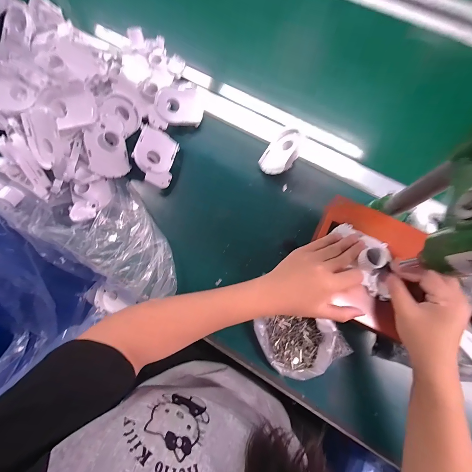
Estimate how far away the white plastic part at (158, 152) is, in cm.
41.2
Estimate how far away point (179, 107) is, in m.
0.439
